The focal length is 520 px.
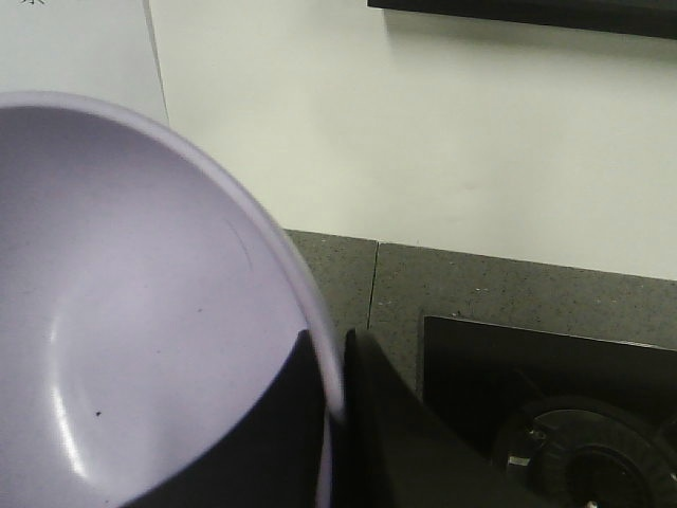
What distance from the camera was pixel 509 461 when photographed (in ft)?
1.48

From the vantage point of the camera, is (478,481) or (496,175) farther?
(496,175)

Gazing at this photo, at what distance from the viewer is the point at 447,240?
63.4 cm

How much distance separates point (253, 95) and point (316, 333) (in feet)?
1.51

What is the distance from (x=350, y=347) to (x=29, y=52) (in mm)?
552

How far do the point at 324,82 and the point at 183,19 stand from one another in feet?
0.46

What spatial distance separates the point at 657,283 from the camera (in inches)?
24.49

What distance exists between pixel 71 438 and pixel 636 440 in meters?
0.46

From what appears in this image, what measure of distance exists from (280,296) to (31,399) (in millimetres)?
84

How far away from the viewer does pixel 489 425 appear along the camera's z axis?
1.583ft

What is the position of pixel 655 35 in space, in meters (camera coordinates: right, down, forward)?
(0.225, -0.147, 0.384)

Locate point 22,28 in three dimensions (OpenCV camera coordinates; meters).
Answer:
(-0.304, -0.200, 0.499)

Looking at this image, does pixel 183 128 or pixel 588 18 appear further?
pixel 183 128

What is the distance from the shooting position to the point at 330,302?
58.7cm

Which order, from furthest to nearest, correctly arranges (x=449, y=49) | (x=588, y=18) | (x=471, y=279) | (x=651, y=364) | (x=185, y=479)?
1. (x=471, y=279)
2. (x=651, y=364)
3. (x=449, y=49)
4. (x=588, y=18)
5. (x=185, y=479)

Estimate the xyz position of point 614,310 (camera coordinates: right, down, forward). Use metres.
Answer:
(0.301, 0.080, 0.591)

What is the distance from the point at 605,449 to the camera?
1.459 ft

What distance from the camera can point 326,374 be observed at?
0.321ft

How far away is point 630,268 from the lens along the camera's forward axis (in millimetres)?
622

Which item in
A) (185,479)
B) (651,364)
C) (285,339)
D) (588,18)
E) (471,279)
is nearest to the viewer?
(185,479)

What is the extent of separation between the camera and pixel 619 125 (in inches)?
19.62

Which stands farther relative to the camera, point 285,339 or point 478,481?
point 285,339
